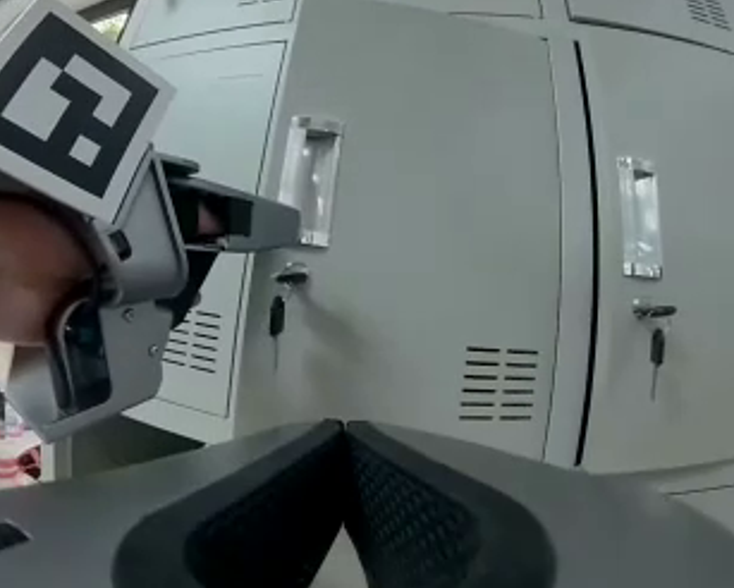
Quick one: depth of the point at [515, 362]?
Answer:
~28.9 centimeters.
Depth of the door @ [431, 221] from the viewer?
Answer:
~30.2 centimeters.
I want the one farther from the camera, the point at [579, 338] or the point at [27, 216].
Answer:
The point at [579, 338].
Is the point at [400, 314] further back in the scene than the point at [25, 192]?
Answer:
Yes.
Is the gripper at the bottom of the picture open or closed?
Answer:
The gripper is closed, with its two finger tips touching.
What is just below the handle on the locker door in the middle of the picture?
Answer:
A lock with a key hanging from it is just below the handle.
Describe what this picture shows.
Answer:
A hand-held gripper device with a black and white square marker reaches toward the handle of a grey metal locker, while another gripper's dark fingers show at the bottom edge.
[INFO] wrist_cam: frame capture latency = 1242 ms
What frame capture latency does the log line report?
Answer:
1242 ms
